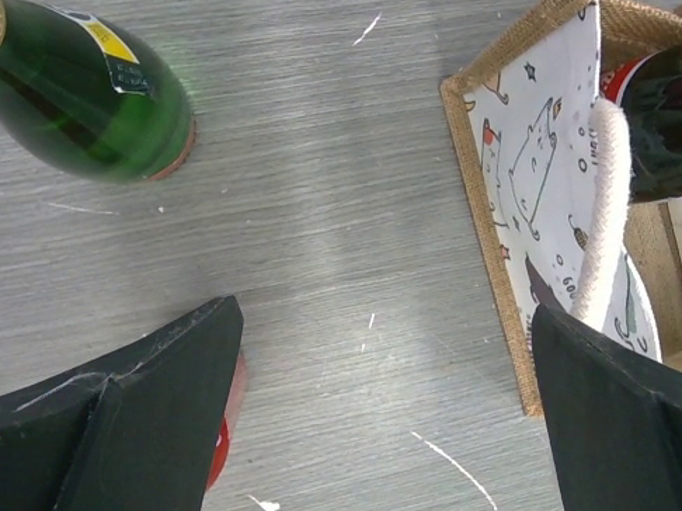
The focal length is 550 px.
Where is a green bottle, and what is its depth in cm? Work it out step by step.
Pixel: (79, 91)
Edges: (25, 147), (82, 15)
Apparent span = sqrt((82 - 25)**2 + (147 - 15)**2) = 144 px
Actual span ~ 5.2 cm
Depth = focal length * actual span / apparent span = 550 * 5.2 / 144 = 19.9 cm
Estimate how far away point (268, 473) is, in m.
0.329
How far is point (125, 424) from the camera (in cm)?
8.6
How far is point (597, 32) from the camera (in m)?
0.185
